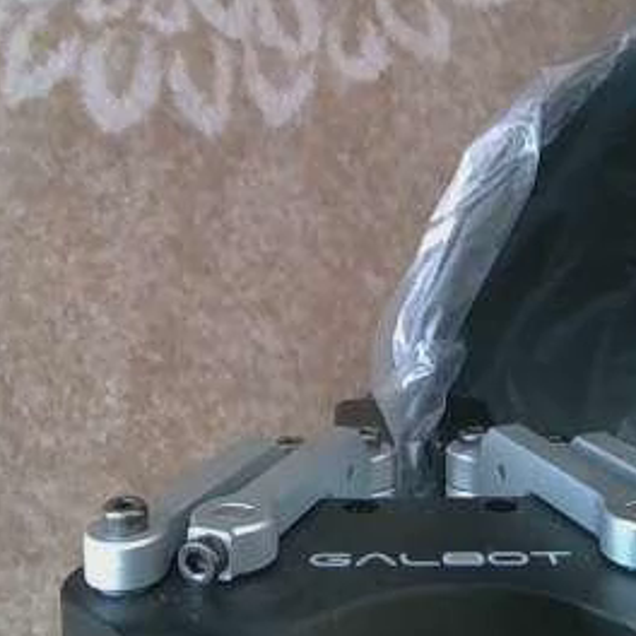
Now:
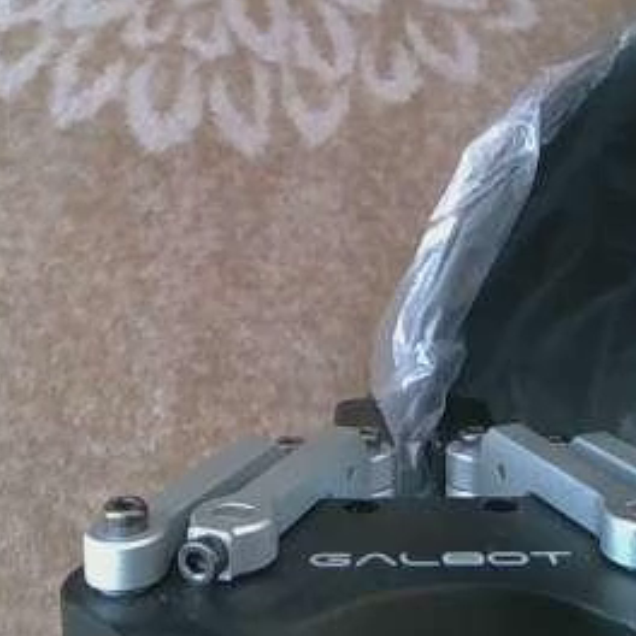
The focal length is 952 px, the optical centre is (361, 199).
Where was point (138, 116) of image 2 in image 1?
[93, 95]
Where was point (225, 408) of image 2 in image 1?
[179, 398]
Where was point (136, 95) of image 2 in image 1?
[91, 72]
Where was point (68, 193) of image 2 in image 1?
[19, 175]
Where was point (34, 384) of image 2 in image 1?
out of view
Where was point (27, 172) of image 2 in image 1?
out of view
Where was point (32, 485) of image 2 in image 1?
out of view
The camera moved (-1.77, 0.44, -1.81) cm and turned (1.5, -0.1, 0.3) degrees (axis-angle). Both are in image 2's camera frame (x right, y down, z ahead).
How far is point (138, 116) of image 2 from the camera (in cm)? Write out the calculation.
In image 1: (93, 95)
Lens distortion: small
Corrected for the turn = (93, 95) rotated by (-1.5, 0.1, -0.3) degrees = (95, 122)
Parallax in x = 95 - 138 = -43 px
Pixels from centre = 95 - 361 = -266 px
Depth = (focal length * move right - pixels from centre * move ahead) / parallax = (952 * (-1.77) - (-266) * (-1.81)) / (-43) = (-1685.04 - 481.46) / (-43) = -2166.5 / (-43) = 50.4 cm
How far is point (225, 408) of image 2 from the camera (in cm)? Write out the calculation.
In image 1: (179, 398)
Lens distortion: small
Corrected for the turn = (179, 398) rotated by (-1.5, 0.1, -0.3) degrees = (181, 425)
Parallax in x = 181 - 225 = -44 px
Pixels from centre = 181 - 361 = -180 px
Depth = (focal length * move right - pixels from centre * move ahead) / parallax = (952 * (-1.77) - (-180) * (-1.81)) / (-44) = (-1685.04 - 325.8) / (-44) = -2010.84 / (-44) = 45.7 cm
